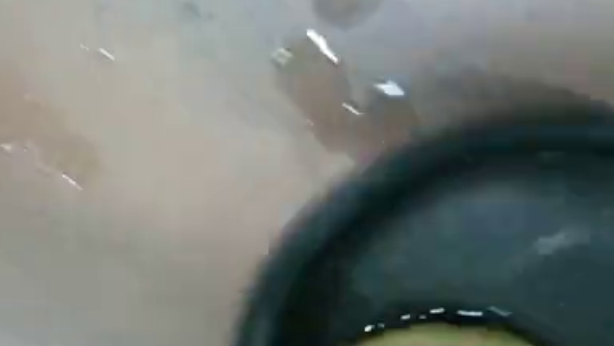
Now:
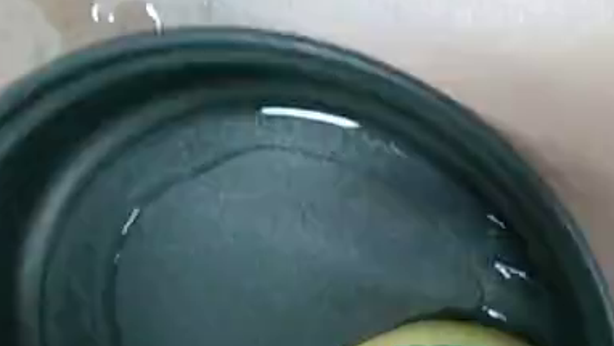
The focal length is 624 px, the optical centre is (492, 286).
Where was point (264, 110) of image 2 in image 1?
moved
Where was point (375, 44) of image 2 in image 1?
out of view
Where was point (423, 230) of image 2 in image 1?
out of view
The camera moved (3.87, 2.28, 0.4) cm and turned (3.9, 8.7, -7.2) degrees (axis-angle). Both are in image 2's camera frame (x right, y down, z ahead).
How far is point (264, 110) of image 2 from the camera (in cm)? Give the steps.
Match in image 1: it moved, so can't triangulate
Depth by eye ≈ 14.1 cm
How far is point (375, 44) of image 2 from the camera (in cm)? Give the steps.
Match in image 1: out of view, so can't triangulate
Depth by eye ≈ 13.9 cm
